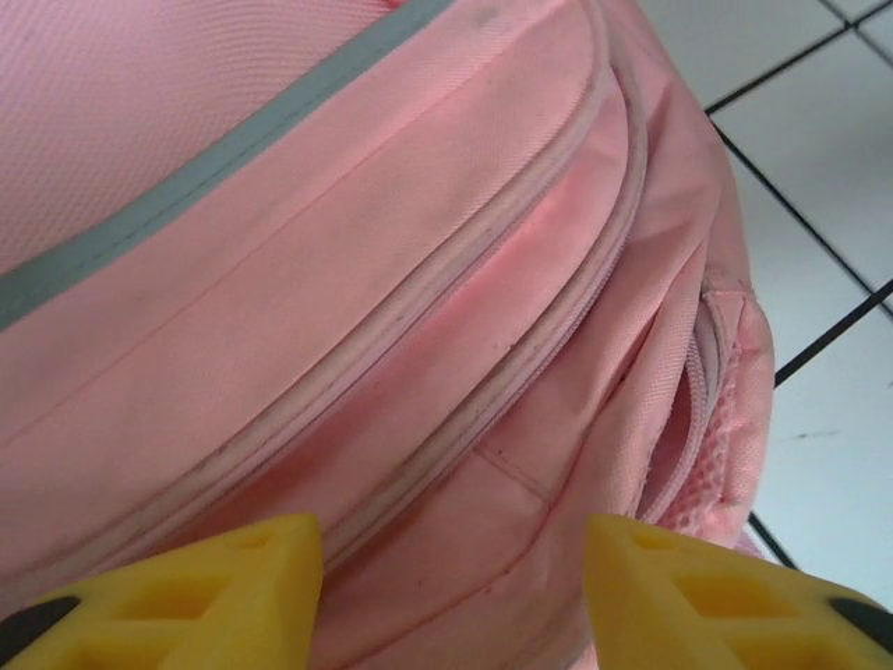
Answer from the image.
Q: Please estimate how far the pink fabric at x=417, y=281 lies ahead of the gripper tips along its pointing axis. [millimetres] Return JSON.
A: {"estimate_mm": 44}
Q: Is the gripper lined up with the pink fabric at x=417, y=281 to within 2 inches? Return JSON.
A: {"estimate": true}
